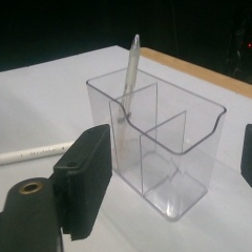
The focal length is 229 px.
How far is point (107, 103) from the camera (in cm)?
20.8
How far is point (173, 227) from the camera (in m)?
0.210
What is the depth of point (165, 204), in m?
0.209
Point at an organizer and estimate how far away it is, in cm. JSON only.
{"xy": [167, 152], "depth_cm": 17.0}
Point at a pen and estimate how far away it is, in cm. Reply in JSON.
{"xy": [130, 67], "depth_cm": 24.8}
